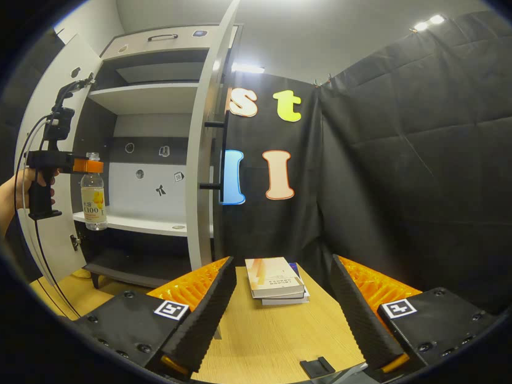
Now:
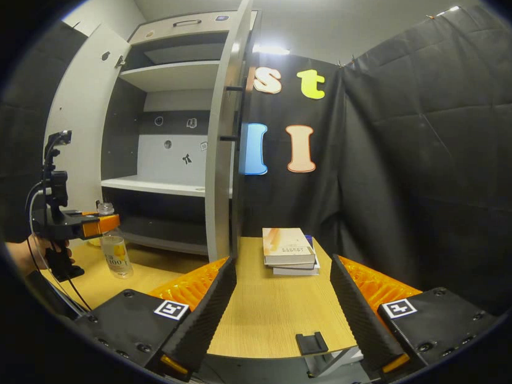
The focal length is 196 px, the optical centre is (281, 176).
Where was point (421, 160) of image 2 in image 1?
[404, 182]
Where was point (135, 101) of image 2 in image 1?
[104, 125]
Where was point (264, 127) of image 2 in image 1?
[240, 154]
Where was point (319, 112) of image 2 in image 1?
[296, 136]
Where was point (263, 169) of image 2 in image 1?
[240, 198]
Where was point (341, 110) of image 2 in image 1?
[318, 133]
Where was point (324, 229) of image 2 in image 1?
[306, 254]
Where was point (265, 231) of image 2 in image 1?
[248, 262]
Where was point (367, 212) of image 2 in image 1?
[350, 235]
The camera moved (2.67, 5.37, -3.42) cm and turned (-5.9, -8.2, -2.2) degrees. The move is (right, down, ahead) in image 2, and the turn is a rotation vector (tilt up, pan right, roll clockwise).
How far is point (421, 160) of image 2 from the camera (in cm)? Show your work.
In image 1: (404, 182)
Lens distortion: too large to triangulate
Depth ≈ 64.8 cm
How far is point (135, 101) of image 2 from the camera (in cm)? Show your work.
In image 1: (104, 125)
Lens distortion: too large to triangulate
Depth ≈ 58.2 cm
